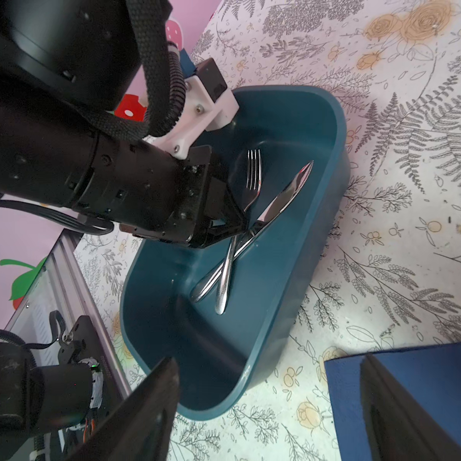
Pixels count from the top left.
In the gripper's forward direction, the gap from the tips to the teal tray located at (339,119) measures 12.9 cm.
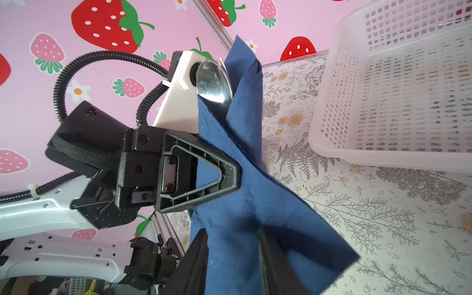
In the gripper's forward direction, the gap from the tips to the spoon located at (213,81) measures 6.1 cm.
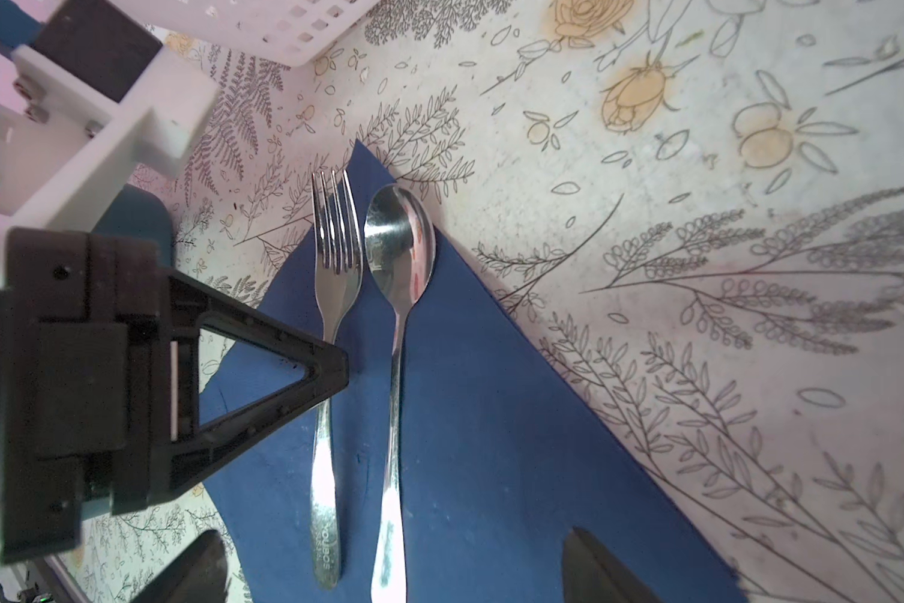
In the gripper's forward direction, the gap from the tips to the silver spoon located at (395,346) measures 8.6 cm.
